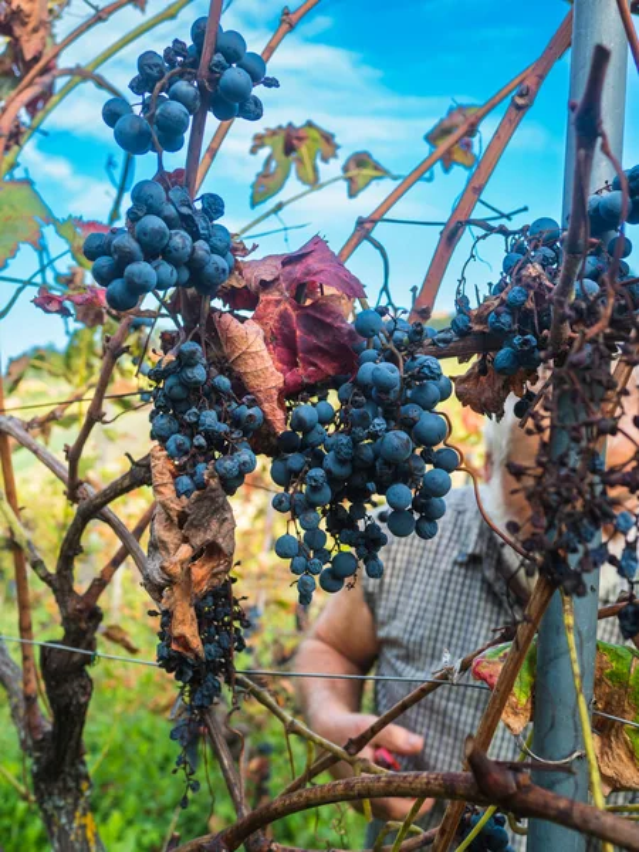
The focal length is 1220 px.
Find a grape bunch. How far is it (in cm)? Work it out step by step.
Location: (365, 459)
Endpoints: (306, 604), (416, 323)
Size in the image = sqrt((416 - 306)**2 + (604 - 323)**2) = 302 px
Physical size ~ 19.0 cm
Distance from the camera = focal length * physical size / size in the image = 1220 * 19.0 / 302 = 76.8 cm
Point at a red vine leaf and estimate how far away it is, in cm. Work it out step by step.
Location: (186, 548)
Endpoints: (159, 446), (189, 655)
Size in the image = sqrt((189 - 159)**2 + (655 - 446)**2) = 211 px
Physical size ~ 13.2 cm
Distance from the camera = focal length * physical size / size in the image = 1220 * 13.2 / 211 = 76.3 cm
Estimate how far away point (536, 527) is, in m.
0.663
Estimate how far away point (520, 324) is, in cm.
75.3
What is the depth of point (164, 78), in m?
0.763
